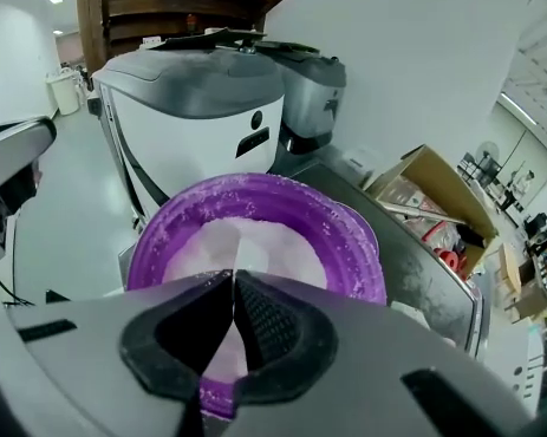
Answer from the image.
In this image, the depth of the surface at (184, 217) is roughly one hundred thirty-two millimetres.
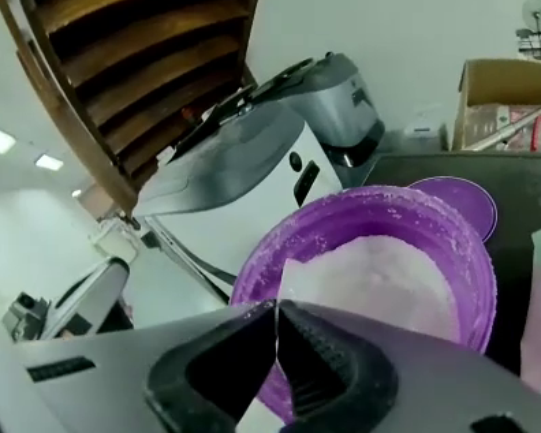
In this image, the depth of the surface at (301, 17) is roughly nine hundred thirty-seven millimetres.
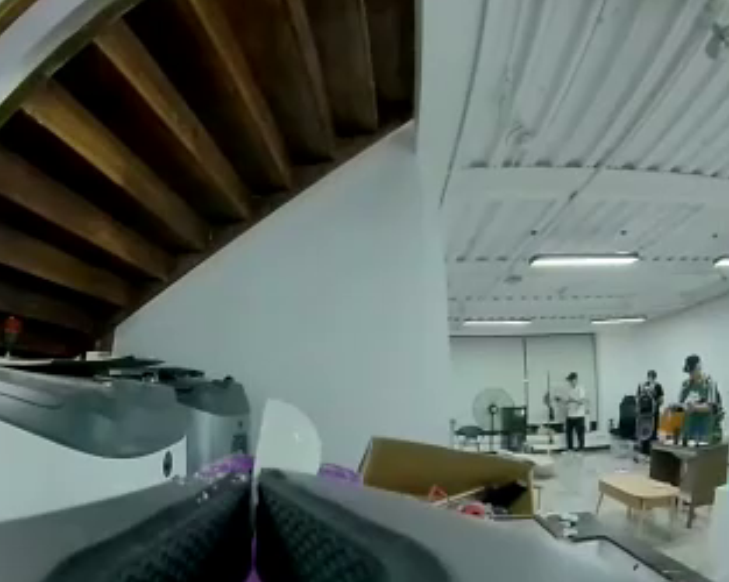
In this image, the depth of the surface at (427, 313) is roughly one thousand seven hundred eighty-six millimetres.
